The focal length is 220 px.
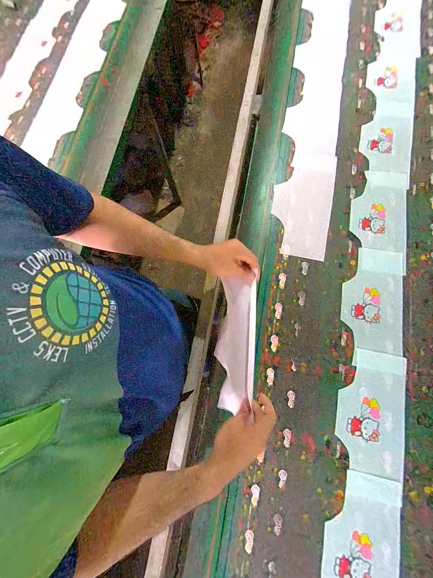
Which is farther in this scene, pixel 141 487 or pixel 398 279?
pixel 398 279

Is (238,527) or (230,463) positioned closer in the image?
(230,463)

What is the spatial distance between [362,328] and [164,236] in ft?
1.622

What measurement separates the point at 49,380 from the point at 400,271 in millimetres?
705

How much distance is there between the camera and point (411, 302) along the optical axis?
0.522 m

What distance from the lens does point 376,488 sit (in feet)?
1.445

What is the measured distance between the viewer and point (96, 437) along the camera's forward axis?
0.216 m

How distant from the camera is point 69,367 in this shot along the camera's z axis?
0.620ft

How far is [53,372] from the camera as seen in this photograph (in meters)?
0.177

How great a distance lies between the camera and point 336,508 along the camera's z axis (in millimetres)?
441

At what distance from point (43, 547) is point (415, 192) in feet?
3.067

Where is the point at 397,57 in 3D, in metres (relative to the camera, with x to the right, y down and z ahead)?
(0.592, -0.758, 0.705)

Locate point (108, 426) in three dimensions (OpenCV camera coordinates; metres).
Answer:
(-0.117, 0.148, 0.235)

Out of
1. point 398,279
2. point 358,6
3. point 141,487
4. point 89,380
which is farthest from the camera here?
point 358,6

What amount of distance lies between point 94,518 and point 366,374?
57.2 centimetres

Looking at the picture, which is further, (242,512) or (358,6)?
(358,6)

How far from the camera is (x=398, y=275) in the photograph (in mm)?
534

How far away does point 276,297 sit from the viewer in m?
0.539

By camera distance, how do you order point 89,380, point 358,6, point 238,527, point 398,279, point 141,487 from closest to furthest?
point 89,380 → point 141,487 → point 238,527 → point 398,279 → point 358,6

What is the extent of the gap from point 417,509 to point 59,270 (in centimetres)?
75.4

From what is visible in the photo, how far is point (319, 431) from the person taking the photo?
0.467 m

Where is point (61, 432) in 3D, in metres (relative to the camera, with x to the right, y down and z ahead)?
(-0.130, 0.119, 0.182)

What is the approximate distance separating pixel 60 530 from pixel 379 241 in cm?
75.2
